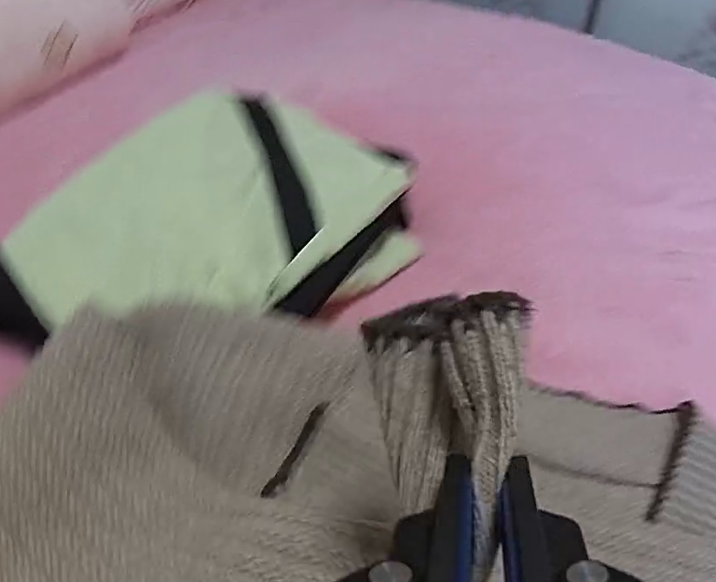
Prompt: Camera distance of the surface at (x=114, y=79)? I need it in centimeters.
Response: 79.0 centimeters.

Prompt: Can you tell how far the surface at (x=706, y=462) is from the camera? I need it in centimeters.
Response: 26.0 centimeters.

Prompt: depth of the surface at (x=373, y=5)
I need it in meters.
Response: 1.153 meters.

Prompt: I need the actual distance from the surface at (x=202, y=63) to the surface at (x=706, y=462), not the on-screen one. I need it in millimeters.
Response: 887 millimeters.

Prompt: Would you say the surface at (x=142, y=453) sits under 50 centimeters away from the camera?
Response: Yes.

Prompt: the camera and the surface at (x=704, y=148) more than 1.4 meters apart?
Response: No.

